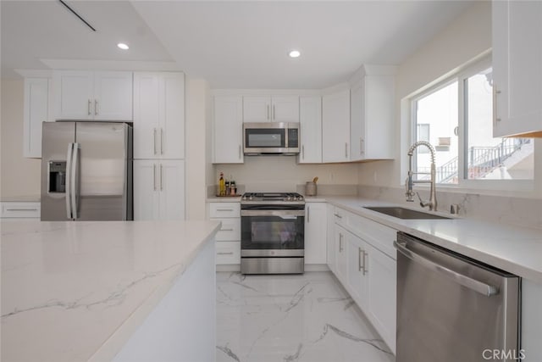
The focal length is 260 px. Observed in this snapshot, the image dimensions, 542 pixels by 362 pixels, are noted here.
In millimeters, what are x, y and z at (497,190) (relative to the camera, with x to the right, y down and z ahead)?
(1339, 55, 1521)

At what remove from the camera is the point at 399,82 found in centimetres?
260

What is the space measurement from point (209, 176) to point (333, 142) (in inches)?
63.8

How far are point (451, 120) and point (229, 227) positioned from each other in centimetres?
241

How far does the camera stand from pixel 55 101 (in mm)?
2893

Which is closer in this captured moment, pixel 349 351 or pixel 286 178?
pixel 349 351

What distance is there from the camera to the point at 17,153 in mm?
3455

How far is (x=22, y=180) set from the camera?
3.47 metres

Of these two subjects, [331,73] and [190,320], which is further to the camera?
[331,73]

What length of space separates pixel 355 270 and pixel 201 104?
2.39 meters

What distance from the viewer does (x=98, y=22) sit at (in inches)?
84.9

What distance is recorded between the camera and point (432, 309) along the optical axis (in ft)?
3.75

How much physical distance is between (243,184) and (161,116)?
4.43 feet

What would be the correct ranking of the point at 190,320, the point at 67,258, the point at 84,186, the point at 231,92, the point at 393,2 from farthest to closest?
the point at 231,92
the point at 84,186
the point at 393,2
the point at 190,320
the point at 67,258

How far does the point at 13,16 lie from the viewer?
210 cm

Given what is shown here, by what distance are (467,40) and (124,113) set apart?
10.6 feet

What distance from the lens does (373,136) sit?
8.77 ft

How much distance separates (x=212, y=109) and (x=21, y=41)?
6.27 ft

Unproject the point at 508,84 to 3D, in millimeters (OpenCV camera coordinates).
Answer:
(1012, -411, 1096)

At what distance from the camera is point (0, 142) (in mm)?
3404

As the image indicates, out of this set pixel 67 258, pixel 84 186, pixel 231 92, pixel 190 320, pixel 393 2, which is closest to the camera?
pixel 67 258

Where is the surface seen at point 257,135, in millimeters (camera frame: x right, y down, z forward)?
(-177, -579, 3258)

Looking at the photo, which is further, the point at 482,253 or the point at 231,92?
the point at 231,92
